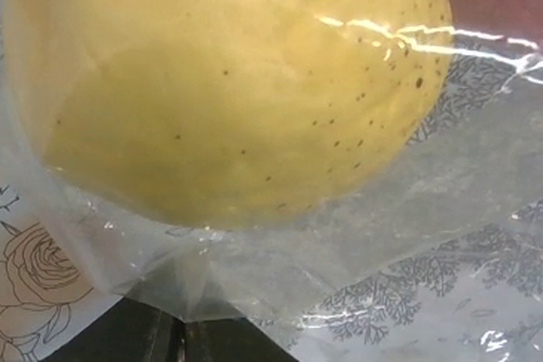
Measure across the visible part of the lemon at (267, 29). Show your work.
Real span ≈ 7.8 cm
Edge pixels: (5, 29), (447, 29)
Span in pixels = 447 - 5 = 442 px
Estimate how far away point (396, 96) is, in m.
0.101
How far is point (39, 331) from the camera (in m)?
0.164
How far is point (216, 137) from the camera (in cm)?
9.6
